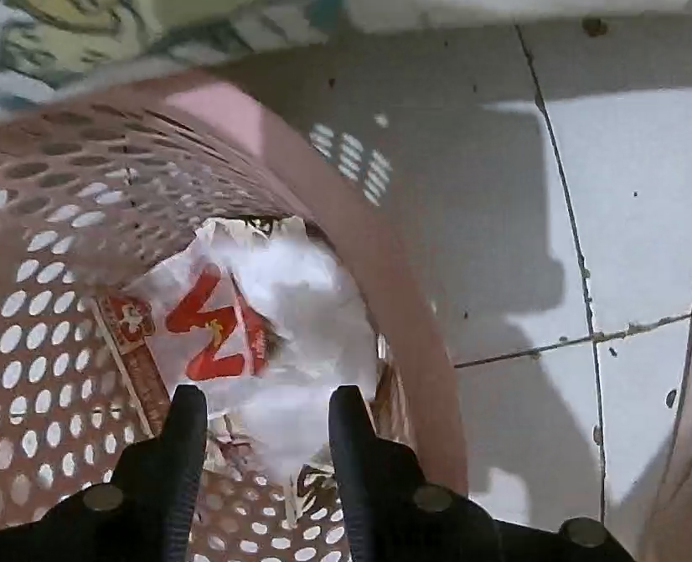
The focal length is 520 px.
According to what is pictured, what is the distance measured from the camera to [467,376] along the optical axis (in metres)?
0.325

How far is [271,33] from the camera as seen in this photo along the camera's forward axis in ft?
0.246

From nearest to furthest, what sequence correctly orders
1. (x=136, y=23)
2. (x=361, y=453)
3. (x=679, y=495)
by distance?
(x=136, y=23) → (x=361, y=453) → (x=679, y=495)

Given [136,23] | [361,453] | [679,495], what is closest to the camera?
[136,23]

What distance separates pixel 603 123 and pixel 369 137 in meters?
0.158

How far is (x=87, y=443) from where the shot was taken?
0.269 metres

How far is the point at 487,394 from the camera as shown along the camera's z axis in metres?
0.324

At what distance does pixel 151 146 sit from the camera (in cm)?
18.7

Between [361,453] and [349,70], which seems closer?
[361,453]

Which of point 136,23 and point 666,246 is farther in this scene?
point 666,246

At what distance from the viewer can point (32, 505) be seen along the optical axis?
0.701 feet

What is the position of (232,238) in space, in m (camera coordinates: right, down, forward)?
(-0.068, -0.026, 0.303)

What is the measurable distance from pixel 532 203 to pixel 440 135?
73 mm

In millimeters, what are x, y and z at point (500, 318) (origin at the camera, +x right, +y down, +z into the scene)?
(99, 24, 318)

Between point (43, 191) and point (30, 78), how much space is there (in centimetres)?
14.9

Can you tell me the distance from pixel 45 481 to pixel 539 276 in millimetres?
315

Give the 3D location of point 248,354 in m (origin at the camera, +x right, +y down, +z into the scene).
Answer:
(-0.056, 0.043, 0.294)

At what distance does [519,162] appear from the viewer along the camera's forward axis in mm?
310

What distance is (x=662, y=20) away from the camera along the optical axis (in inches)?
11.14

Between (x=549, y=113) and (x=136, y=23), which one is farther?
(x=549, y=113)

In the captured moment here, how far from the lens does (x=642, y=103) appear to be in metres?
0.290

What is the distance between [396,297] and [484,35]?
0.277 metres
